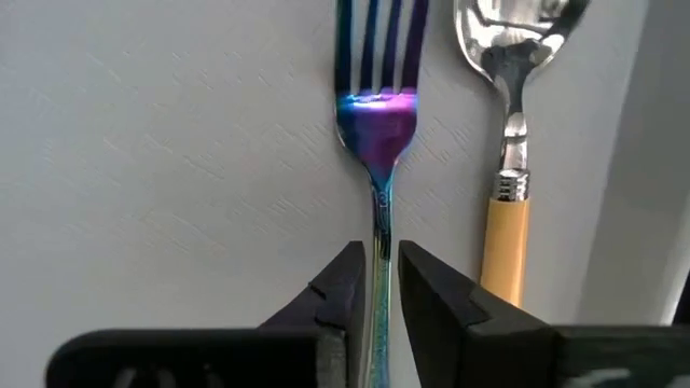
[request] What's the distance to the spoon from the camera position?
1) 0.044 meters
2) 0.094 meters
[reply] 2
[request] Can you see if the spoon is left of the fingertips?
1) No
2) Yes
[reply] 1
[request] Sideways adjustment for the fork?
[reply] Left: 0.004 meters.
